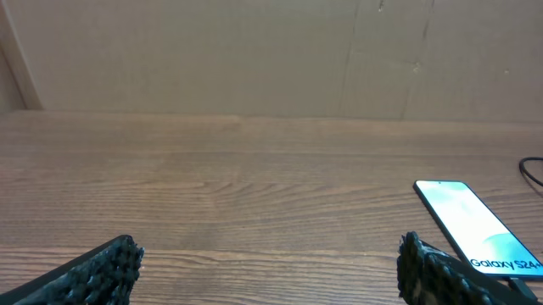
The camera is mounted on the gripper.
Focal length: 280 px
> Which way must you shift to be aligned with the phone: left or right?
right
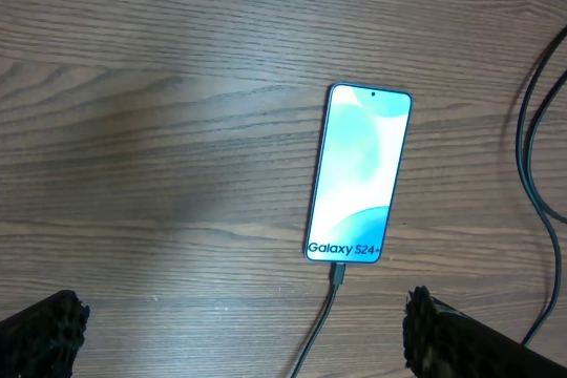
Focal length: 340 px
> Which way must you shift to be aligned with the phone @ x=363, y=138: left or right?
right
